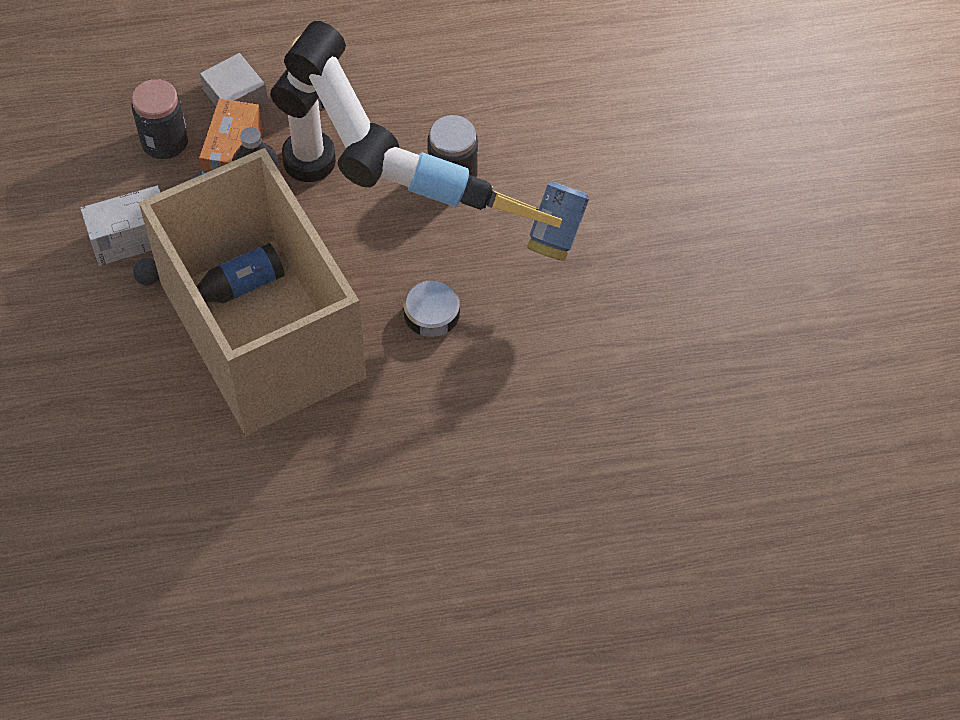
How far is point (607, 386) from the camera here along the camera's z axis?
2616 millimetres

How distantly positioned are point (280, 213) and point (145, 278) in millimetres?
242

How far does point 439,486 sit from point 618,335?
0.371 metres

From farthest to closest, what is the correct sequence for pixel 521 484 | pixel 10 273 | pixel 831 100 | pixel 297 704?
1. pixel 831 100
2. pixel 10 273
3. pixel 521 484
4. pixel 297 704

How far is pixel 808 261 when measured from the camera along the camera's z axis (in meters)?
2.731

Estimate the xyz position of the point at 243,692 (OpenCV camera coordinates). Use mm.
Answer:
(-320, 450, 2374)

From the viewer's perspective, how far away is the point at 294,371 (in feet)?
8.178

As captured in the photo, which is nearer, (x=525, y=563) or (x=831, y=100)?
(x=525, y=563)

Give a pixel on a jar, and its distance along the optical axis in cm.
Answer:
(454,142), 270.7 cm

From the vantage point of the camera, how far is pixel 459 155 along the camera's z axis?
271.0 centimetres

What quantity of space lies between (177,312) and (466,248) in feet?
1.496

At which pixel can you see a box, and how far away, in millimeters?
(118,226), 2664 millimeters

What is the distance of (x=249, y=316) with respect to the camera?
266.8 cm

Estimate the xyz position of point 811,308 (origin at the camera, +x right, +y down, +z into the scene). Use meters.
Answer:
(0.508, -0.079, 2.688)

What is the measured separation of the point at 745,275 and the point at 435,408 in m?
0.533

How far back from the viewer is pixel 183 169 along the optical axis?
2.808m

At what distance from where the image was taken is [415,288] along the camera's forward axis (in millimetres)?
2658

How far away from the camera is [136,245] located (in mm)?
2704
